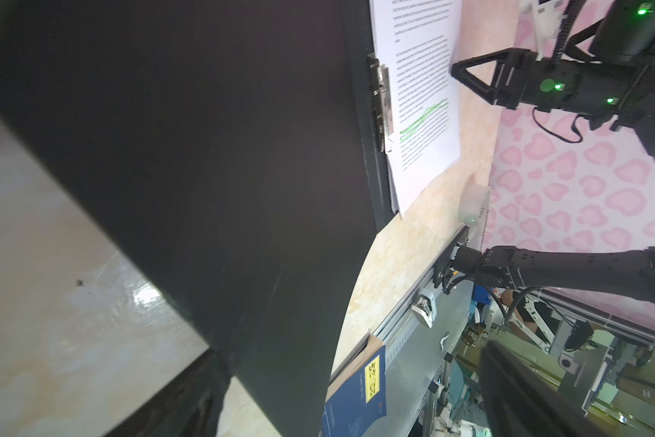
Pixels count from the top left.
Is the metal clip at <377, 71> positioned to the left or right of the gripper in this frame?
right
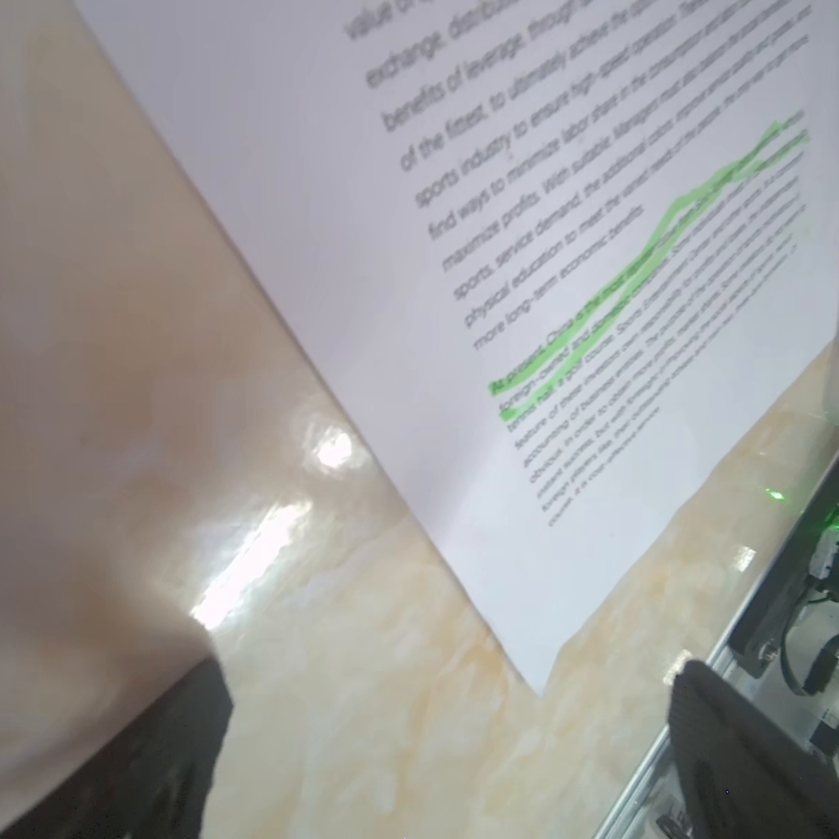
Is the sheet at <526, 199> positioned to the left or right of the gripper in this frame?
right
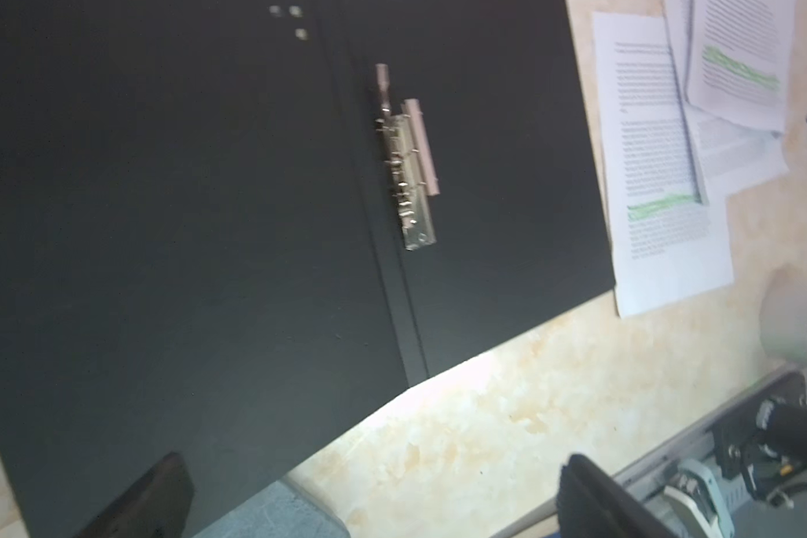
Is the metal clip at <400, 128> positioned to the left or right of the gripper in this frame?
right
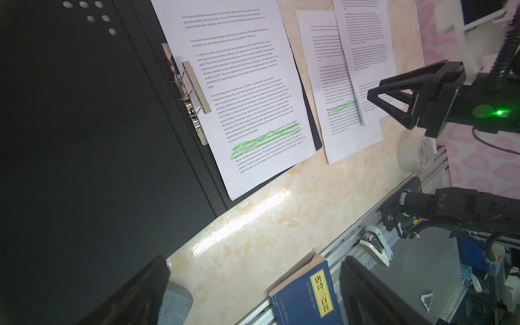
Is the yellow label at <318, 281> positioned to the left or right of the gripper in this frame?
right
